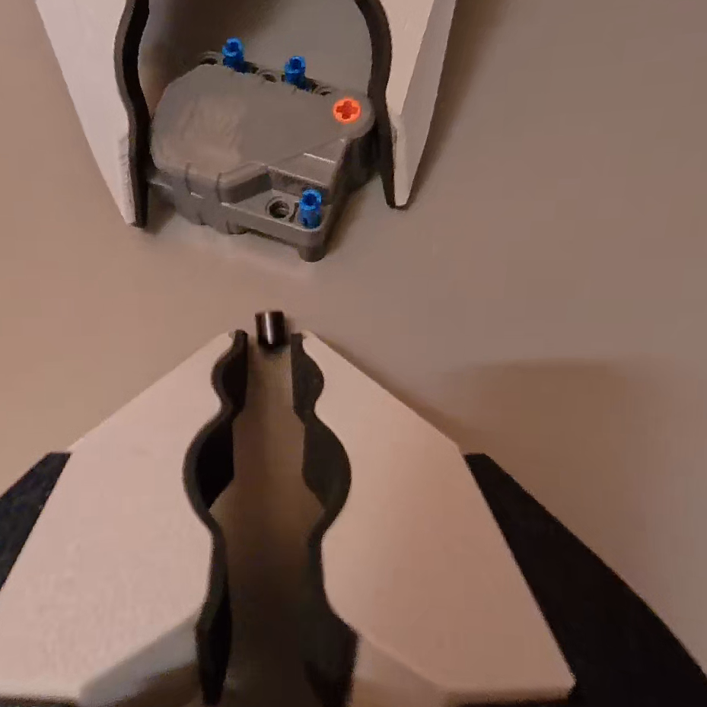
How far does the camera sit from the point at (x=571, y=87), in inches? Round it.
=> 7
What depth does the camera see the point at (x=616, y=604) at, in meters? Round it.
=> 0.08
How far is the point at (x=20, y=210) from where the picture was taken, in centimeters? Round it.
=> 16
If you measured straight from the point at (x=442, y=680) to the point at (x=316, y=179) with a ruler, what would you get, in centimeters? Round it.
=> 11
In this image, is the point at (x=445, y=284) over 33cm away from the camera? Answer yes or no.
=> no
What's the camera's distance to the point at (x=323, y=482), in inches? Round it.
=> 4
